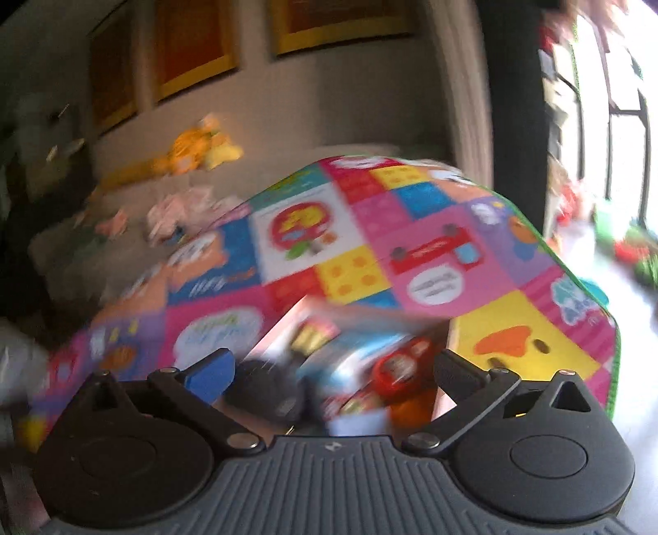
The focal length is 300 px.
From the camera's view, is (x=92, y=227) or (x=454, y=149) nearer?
(x=454, y=149)

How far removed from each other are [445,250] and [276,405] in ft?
1.272

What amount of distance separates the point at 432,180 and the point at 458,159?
0.396m

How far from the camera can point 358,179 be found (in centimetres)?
64.6

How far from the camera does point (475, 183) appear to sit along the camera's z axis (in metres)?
0.602

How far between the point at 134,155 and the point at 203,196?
105.0 centimetres

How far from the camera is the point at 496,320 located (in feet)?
1.323

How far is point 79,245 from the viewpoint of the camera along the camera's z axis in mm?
1353

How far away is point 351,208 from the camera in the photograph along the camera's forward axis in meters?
0.596

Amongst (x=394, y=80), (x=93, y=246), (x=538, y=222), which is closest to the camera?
(x=538, y=222)

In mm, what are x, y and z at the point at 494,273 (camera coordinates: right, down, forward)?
(269, -5, 462)

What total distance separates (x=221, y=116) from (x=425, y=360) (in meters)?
1.689

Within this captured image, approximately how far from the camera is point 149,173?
5.082 feet

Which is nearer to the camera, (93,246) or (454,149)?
(454,149)

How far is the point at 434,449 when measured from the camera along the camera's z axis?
5.2 cm

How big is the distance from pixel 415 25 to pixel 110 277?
1.741 metres

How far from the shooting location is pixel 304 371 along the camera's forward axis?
0.307m

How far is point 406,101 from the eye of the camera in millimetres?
1201

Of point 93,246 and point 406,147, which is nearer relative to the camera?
point 406,147

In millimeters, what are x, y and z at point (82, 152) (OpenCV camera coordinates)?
(-2195, -1085, 1849)

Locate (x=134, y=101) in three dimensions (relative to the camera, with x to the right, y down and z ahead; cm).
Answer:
(-141.4, -124.8, 157.2)

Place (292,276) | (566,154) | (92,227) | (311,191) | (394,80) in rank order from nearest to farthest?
(292,276) → (311,191) → (394,80) → (92,227) → (566,154)

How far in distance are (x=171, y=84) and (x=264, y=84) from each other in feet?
2.319
